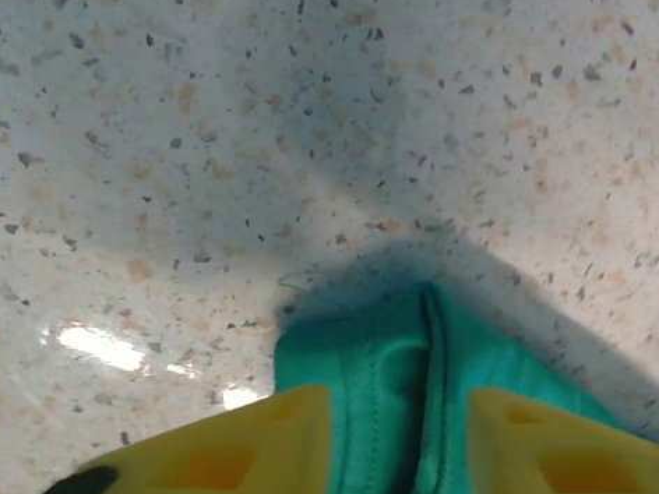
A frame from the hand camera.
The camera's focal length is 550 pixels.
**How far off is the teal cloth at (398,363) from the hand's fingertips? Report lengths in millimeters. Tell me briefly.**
Straight-line range from the fingertips to the teal cloth at (398,363): 15 mm.

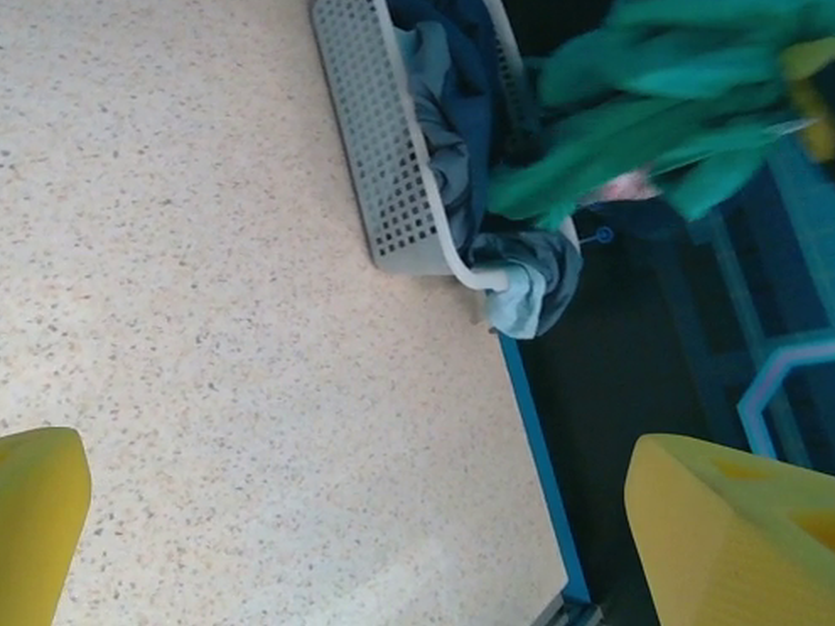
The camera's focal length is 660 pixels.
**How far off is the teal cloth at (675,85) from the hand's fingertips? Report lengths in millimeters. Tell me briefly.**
Straight-line range from the fingertips to the teal cloth at (675,85): 418 mm.

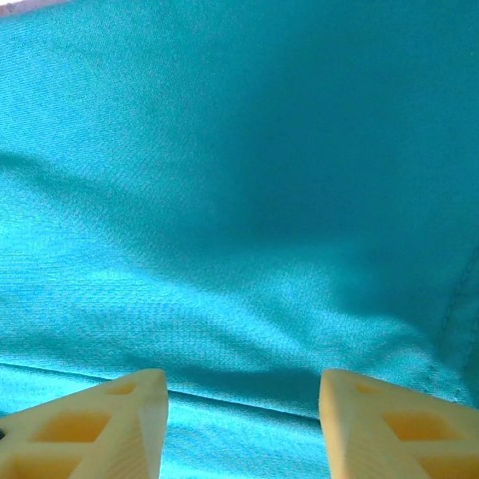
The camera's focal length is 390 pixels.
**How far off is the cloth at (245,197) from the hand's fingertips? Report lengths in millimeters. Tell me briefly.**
Straight-line range from the fingertips to the cloth at (245,197): 50 mm.

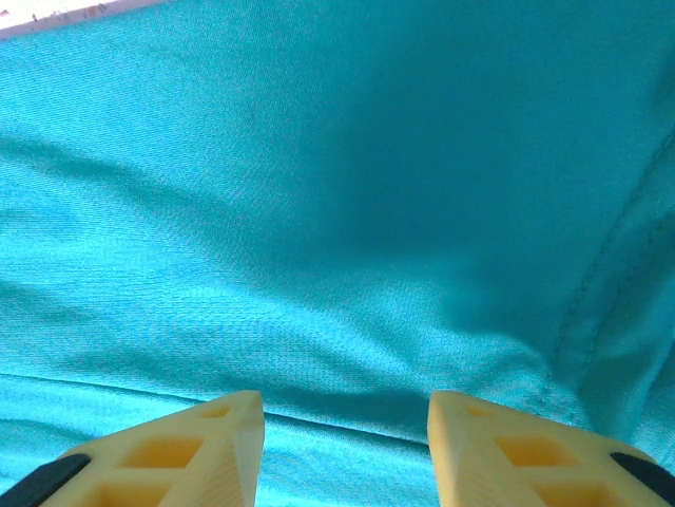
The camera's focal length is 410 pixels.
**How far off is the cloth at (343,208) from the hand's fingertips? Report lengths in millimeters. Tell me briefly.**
Straight-line range from the fingertips to the cloth at (343,208): 50 mm.

